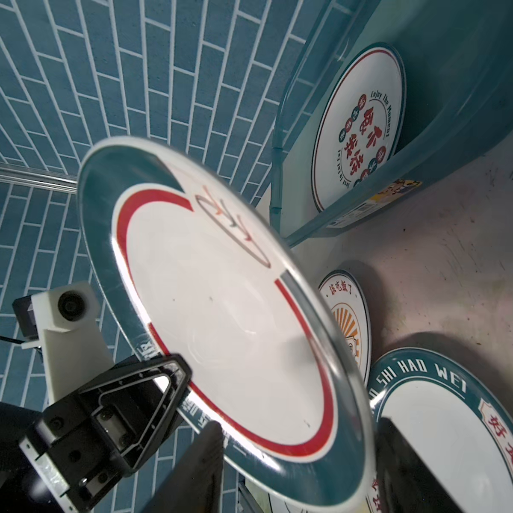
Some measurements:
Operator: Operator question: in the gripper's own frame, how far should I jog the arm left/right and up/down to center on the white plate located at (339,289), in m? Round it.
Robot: Shift 0.07 meters right and 0.11 meters down.
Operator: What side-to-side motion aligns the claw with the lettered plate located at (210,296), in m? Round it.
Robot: It comes to 0.04 meters left.
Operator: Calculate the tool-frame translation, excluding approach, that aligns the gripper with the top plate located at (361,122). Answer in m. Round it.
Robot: Move 0.09 meters right and 0.08 meters up.
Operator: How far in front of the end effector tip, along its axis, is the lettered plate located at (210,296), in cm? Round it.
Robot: Around 6 centimeters forward.
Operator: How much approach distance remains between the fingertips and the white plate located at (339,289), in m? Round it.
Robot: Roughly 0.27 meters ahead of the tips.
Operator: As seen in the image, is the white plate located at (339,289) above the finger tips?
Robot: Yes.
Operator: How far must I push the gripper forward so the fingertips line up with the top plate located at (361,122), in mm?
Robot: 331 millimeters forward.
